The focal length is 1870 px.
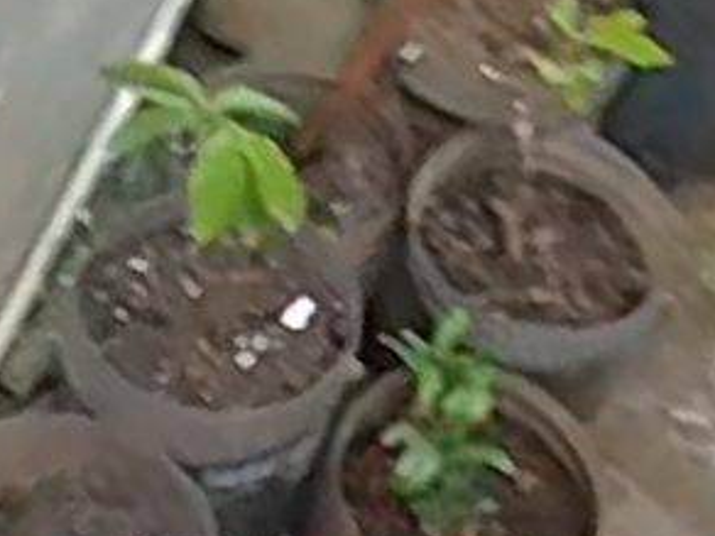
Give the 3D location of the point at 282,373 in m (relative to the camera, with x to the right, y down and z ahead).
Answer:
(-0.064, 0.090, 1.608)

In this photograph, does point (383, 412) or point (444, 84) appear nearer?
point (383, 412)

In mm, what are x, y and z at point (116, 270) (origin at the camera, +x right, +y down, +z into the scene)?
(-213, 2, 1639)

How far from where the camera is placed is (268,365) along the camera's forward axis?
5.288 ft

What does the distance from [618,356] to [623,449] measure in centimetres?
11.6

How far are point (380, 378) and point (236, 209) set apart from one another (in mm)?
525

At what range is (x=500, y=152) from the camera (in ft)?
6.054

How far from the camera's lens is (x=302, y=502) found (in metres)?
1.763

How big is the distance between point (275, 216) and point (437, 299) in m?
0.520

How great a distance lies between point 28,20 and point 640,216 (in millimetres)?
650

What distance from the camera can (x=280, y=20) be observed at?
206.7cm

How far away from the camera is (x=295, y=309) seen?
1.652 meters

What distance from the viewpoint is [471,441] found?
1516 mm

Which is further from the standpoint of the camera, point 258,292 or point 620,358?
point 620,358

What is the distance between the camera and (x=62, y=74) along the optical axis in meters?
1.678

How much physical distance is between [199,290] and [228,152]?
1.568 ft

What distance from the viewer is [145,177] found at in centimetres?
191.0

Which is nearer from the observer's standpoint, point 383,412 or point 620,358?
point 383,412

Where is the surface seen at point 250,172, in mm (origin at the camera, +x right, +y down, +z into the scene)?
(-68, -61, 1193)

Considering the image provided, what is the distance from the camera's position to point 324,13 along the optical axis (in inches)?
80.33

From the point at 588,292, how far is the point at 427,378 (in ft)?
0.969
